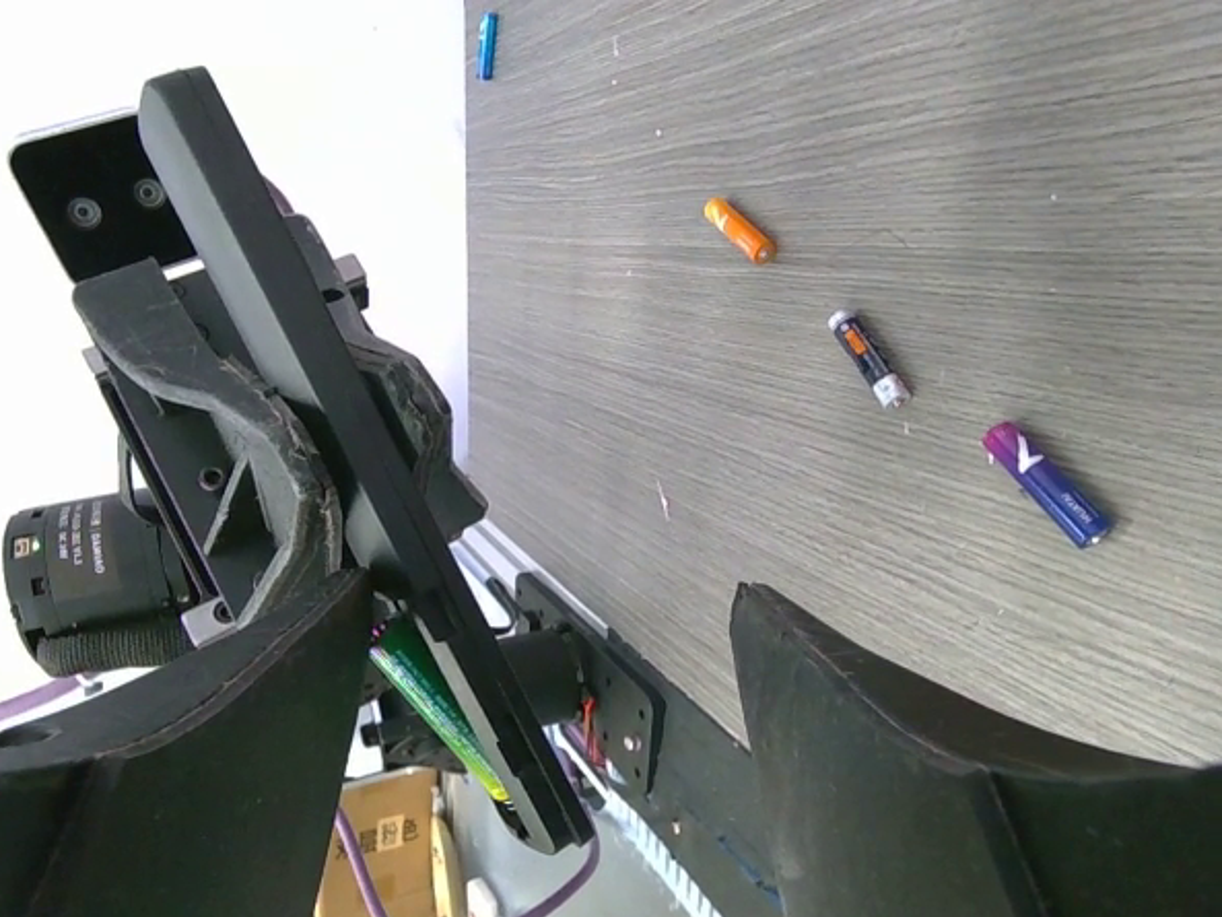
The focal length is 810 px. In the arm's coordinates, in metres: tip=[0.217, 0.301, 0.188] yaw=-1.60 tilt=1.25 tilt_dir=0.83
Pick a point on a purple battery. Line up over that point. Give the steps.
Purple battery: at (1008, 448)
Spot straight below the gripper: (550, 591)
Gap right in the image ≈ -0.031 m (measured parallel to the ground, though from here the point appears right of the landing spot)
Gap up in the image ≈ 0.013 m
Image right, in the arm's axes = (cos(yaw), sin(yaw)) = (cos(-1.60), sin(-1.60)) = (-0.029, -1.000)
Image up, in the arm's axes = (-sin(yaw), cos(yaw)) = (1.000, -0.029)
Move = gap right * image right + gap up * image up = -0.031 * (-0.029, -1.000) + 0.013 * (1.000, -0.029) = (0.014, 0.031) m
New position = tip + move = (0.217, 0.301) + (0.014, 0.031) = (0.231, 0.332) m
Length of the move = sqrt(0.014^2 + 0.031^2) = 0.034 m
Lined up already (within 0.02 m)? 0.034 >= 0.02, so no
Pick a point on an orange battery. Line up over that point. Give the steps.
Orange battery: at (749, 238)
Spot straight below the gripper: (550, 591)
Gap right in the image ≈ -0.157 m (measured parallel to the ground, though from here the point appears right of the landing spot)
Gap up in the image ≈ 0.083 m
Image right, in the arm's axes = (cos(yaw), sin(yaw)) = (cos(-1.60), sin(-1.60)) = (-0.029, -1.000)
Image up, in the arm's axes = (-sin(yaw), cos(yaw)) = (1.000, -0.029)
Move = gap right * image right + gap up * image up = -0.157 * (-0.029, -1.000) + 0.083 * (1.000, -0.029) = (0.088, 0.155) m
New position = tip + move = (0.217, 0.301) + (0.088, 0.155) = (0.305, 0.456) m
Length of the move = sqrt(0.088^2 + 0.155^2) = 0.178 m
Lined up already (within 0.02 m)? 0.178 >= 0.02, so no
